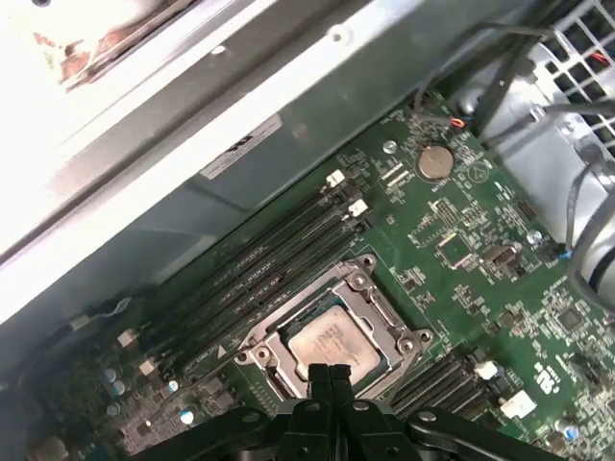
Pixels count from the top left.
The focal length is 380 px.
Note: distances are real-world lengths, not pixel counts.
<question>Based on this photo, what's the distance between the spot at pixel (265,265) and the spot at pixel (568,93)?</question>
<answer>211 mm</answer>
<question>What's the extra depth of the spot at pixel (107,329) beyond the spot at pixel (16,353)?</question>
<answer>69 mm</answer>
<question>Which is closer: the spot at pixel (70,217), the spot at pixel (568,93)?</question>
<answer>the spot at pixel (70,217)</answer>
